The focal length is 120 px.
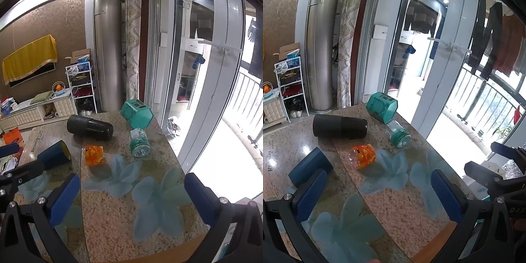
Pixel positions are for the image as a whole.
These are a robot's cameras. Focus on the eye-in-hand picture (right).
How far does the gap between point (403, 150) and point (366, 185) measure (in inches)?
7.05

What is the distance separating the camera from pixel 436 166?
41.2 centimetres

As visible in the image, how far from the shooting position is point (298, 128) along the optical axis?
367 mm

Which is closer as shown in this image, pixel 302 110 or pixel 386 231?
pixel 386 231

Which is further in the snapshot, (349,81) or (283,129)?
(349,81)

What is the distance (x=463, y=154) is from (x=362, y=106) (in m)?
1.725

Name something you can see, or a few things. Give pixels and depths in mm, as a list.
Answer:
- orange cup [362,156]: 302 mm
- table [395,204]: 287 mm

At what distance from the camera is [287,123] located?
1.180 metres

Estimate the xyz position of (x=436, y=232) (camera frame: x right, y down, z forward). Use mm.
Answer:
(128, 276, 243)

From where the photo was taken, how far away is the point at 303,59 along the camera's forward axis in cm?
97.4

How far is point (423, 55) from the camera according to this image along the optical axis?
1925 millimetres

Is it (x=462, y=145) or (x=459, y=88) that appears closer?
(x=462, y=145)

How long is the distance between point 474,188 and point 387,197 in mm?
430

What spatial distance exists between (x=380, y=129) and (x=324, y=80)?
127.8 centimetres

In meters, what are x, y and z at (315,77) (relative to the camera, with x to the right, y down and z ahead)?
(-0.914, -0.662, 1.154)

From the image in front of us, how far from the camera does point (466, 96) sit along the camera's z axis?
6.317 feet

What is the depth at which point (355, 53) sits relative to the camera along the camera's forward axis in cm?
122.9

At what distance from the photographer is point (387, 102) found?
443mm
